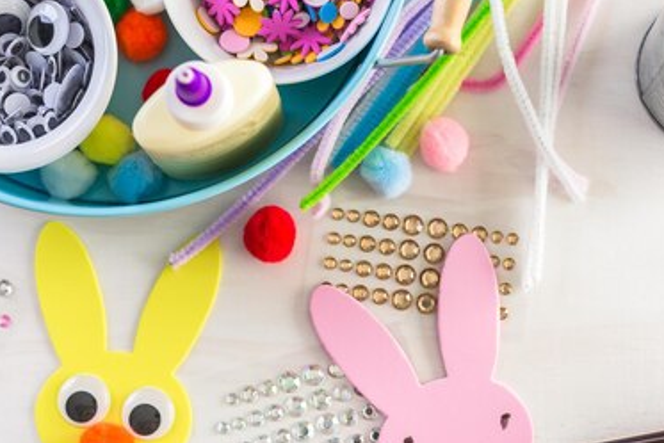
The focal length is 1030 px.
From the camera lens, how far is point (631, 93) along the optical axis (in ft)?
2.16

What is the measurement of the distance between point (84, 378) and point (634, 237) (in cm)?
36

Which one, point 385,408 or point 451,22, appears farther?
point 385,408

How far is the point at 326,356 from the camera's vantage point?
2.12ft

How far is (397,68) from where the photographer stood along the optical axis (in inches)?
25.5

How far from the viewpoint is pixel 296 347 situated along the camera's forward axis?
2.12 ft

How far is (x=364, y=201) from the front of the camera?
0.66 meters

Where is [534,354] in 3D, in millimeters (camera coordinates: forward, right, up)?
(636, 126, -83)

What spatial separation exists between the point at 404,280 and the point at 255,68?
0.56 feet

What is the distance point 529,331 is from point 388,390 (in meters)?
0.10

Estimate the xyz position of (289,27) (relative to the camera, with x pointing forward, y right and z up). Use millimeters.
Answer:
(612, -25, 113)

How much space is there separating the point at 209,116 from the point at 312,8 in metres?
0.11

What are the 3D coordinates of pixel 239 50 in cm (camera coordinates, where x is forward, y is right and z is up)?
(61, -5, 10)

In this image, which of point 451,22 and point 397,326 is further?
point 397,326

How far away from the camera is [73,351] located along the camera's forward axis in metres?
0.65

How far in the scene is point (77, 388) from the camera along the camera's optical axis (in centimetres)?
64

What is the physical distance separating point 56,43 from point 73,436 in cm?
24

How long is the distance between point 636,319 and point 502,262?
3.6 inches

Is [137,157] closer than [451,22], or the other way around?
[451,22]

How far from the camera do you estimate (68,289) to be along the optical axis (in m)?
0.65

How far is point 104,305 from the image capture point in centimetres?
65
